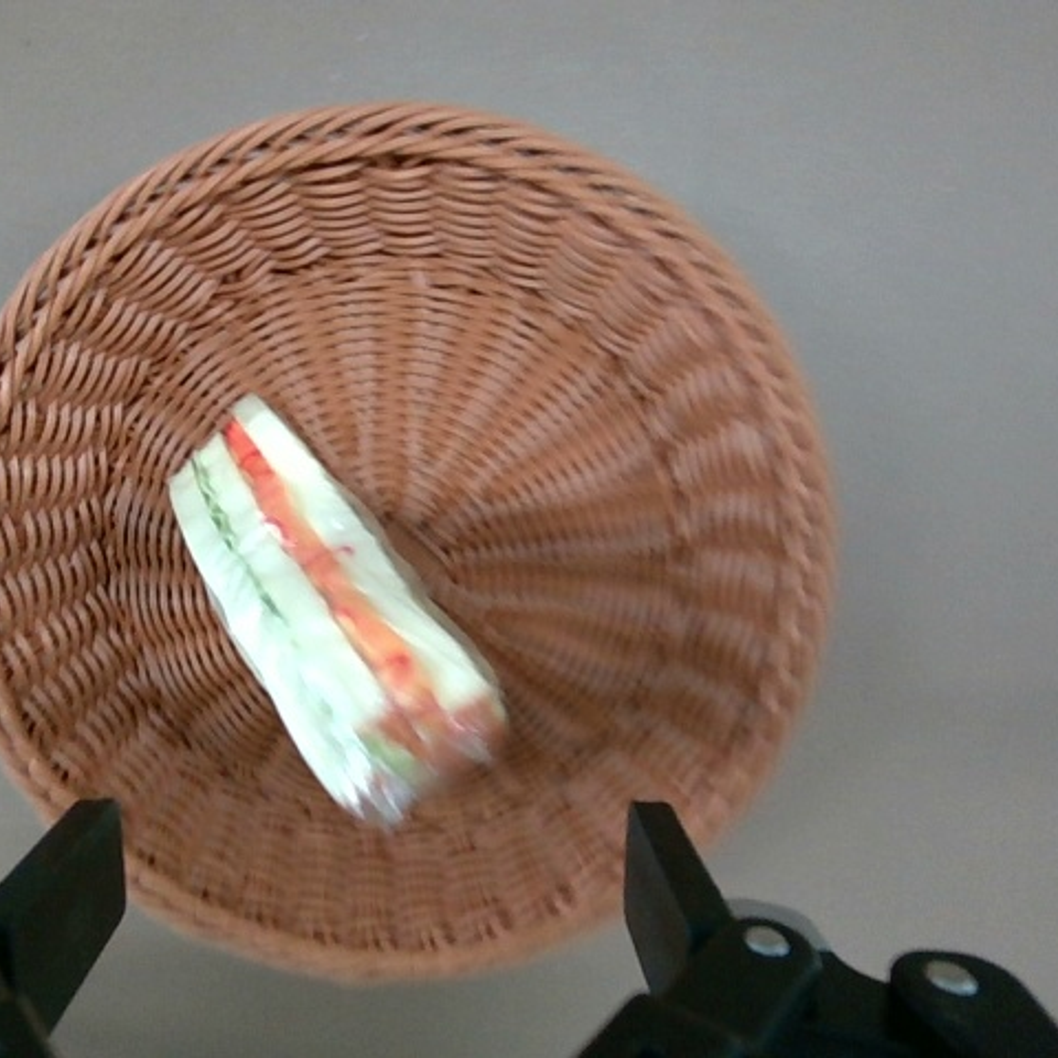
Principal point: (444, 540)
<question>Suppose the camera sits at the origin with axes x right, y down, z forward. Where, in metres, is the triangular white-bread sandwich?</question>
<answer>(-0.015, 0.042, 0.218)</answer>
